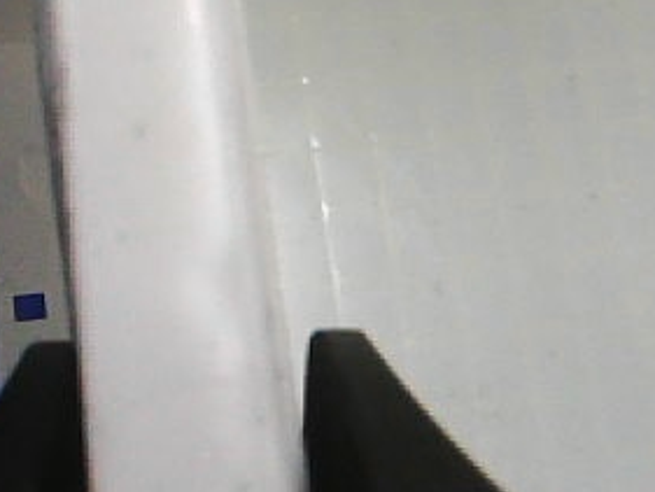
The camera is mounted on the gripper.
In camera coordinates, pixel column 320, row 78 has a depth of 328 millimetres.
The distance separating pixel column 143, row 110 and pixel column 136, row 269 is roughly 13 millimetres.
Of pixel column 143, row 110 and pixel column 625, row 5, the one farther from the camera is pixel column 625, row 5.
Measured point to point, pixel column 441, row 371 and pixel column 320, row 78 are 88 millimetres apart.
